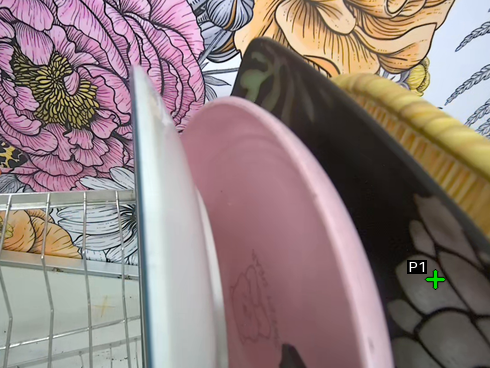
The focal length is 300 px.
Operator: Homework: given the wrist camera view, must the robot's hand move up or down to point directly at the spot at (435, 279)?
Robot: up
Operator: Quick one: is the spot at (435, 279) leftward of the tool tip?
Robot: no
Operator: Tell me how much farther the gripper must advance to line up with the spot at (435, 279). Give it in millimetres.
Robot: 6
